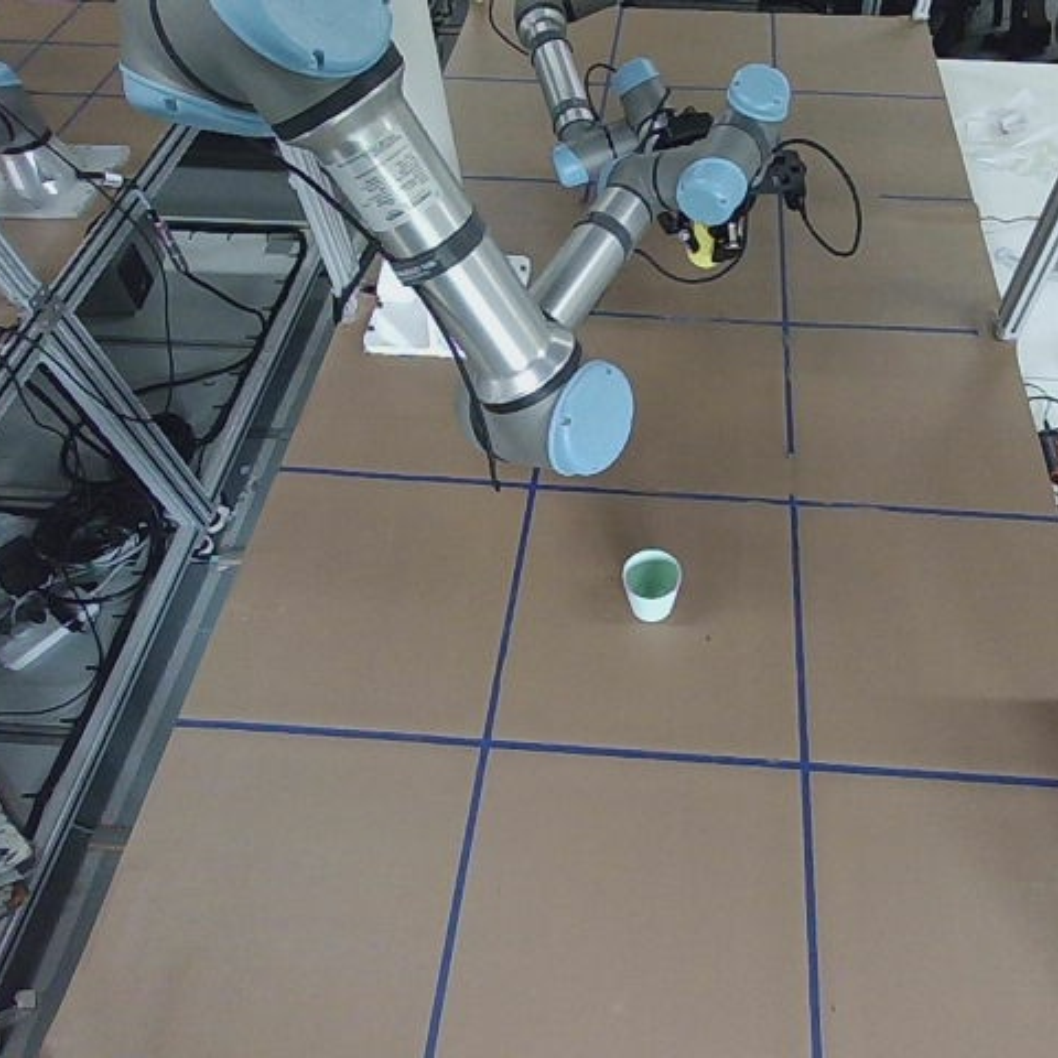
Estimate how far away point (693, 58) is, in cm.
201.0
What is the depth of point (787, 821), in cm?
96.8
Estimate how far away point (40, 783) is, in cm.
170.6
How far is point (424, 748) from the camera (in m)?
1.018
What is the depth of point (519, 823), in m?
0.969
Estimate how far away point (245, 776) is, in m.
1.000
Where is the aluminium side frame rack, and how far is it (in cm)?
(109, 419), 175.9 cm
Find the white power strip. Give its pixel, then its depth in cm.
(14, 653), 186.3 cm
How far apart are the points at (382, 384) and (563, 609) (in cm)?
54.0
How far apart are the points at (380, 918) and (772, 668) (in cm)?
55.4
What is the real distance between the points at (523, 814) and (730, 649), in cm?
33.9
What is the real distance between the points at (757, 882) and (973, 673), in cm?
40.1
